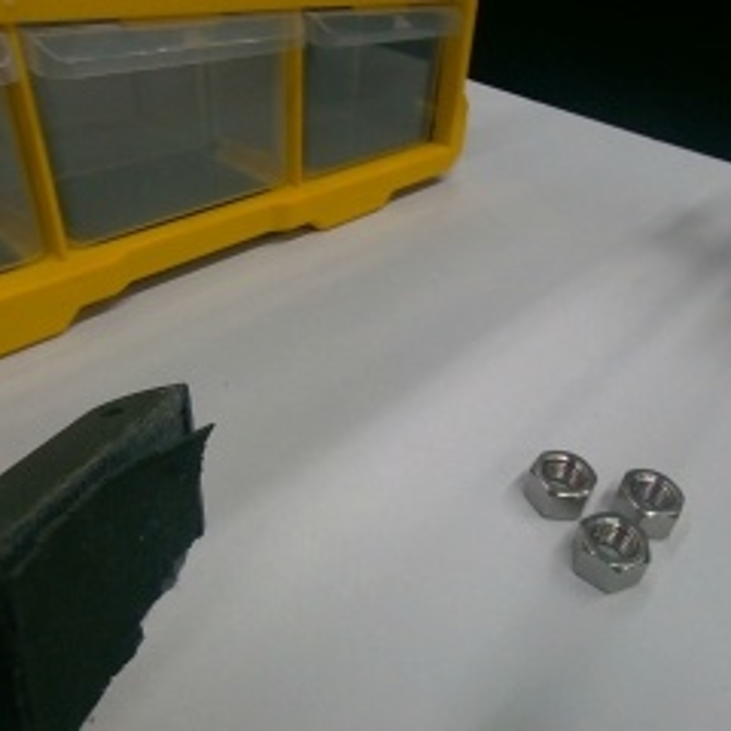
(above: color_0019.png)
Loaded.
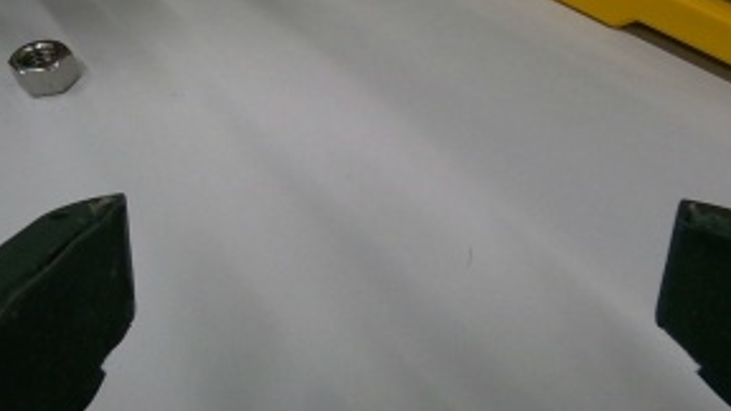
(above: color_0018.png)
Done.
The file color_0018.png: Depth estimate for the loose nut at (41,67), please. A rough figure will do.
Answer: 21 centimeters
